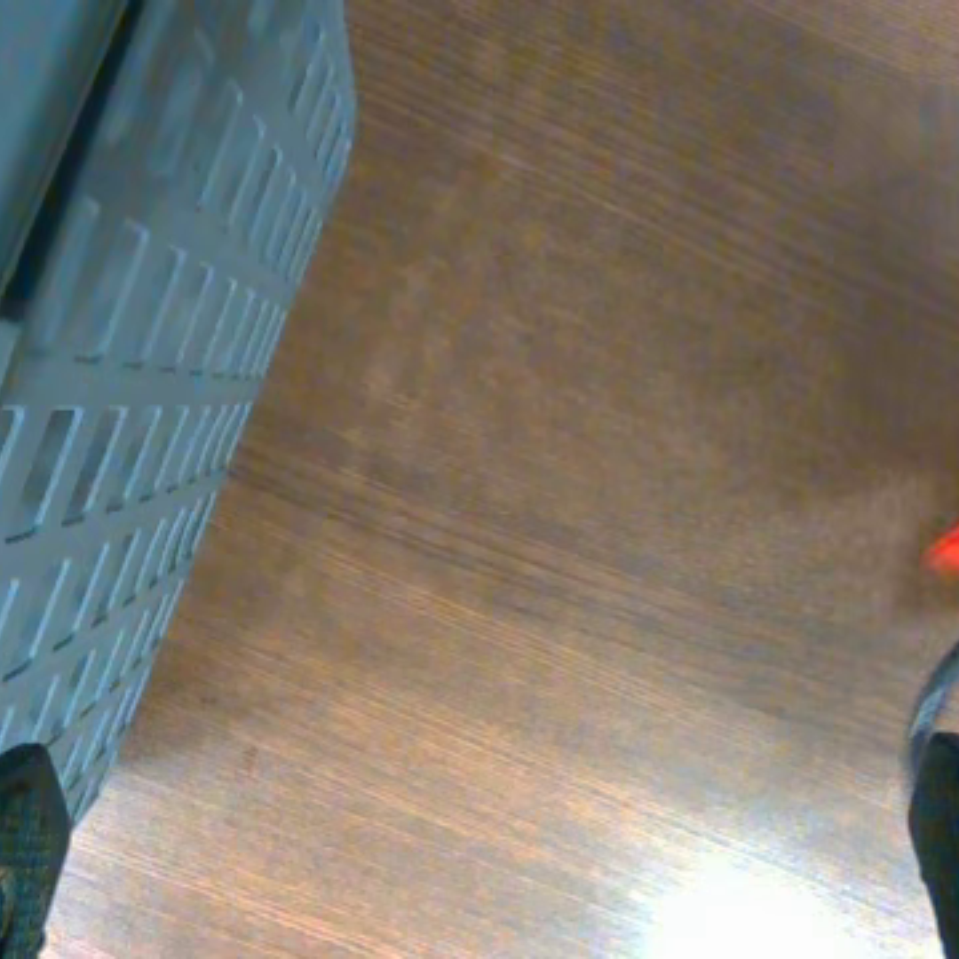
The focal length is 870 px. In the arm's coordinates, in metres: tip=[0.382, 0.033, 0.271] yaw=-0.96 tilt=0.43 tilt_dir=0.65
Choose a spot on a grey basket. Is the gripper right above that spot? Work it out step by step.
Grey basket: at (27, 470)
Where the gripper would land: (502, 538)
Gap right in the image ≈ -0.084 m
Gap up in the image ≈ 0.032 m
Image right, in the arm's axes = (cos(yaw), sin(yaw)) = (cos(-0.96), sin(-0.96)) = (0.574, -0.819)
Image up, in the arm's axes = (-sin(yaw), cos(yaw)) = (0.819, 0.574)
Move = gap right × image right + gap up × image up = -0.084 × (0.574, -0.819) + 0.032 × (0.819, 0.574) = (-0.022, 0.087) m
Target = tip + move = (0.382, 0.033) + (-0.022, 0.087) = (0.360, 0.120) m
Distance to move = √((-0.022)² + 0.087²) = 0.090 m
Lined up (within 0.02 m)? 0.090 ≥ 0.02, so no
